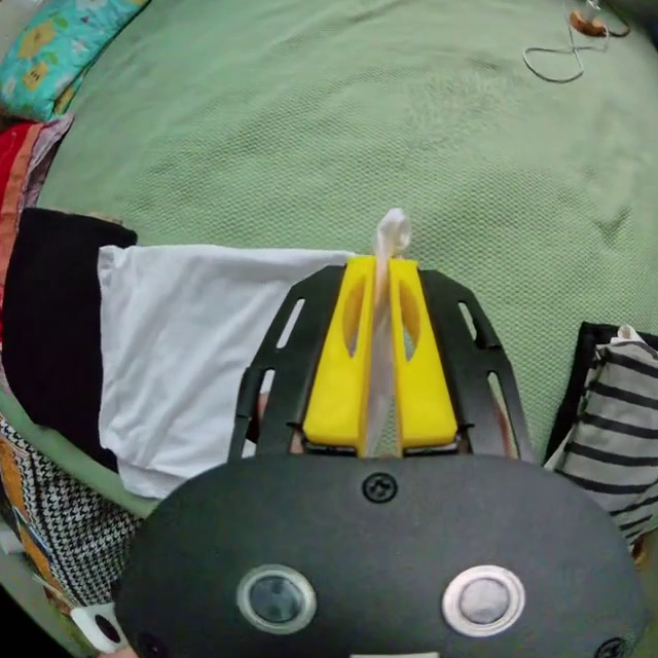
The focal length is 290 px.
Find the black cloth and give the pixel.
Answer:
[48, 325]

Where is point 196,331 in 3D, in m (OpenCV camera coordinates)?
(-0.176, 0.009, 0.371)

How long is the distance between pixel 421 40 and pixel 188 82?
0.444 metres

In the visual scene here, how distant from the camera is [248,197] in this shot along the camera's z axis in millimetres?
356

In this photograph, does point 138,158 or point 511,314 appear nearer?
point 511,314

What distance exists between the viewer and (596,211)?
0.290 m

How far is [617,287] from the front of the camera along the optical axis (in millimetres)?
287

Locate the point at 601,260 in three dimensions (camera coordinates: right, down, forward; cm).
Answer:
(40.4, -8.3, 29.1)

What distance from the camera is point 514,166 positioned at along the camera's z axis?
0.309 metres

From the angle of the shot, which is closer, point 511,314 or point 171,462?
point 511,314

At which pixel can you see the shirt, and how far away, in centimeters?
(193, 345), 37.3 centimeters

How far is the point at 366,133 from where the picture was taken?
33.7cm

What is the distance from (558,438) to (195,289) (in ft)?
1.710

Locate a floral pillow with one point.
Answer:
(64, 42)

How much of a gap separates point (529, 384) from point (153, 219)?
22.79 inches

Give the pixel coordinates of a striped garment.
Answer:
(630, 416)

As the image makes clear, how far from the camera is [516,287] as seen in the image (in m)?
0.315

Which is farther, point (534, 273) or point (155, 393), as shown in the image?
point (155, 393)

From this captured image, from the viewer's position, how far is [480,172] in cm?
31.6

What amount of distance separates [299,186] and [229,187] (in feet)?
0.334

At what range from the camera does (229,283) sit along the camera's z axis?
14.23 inches
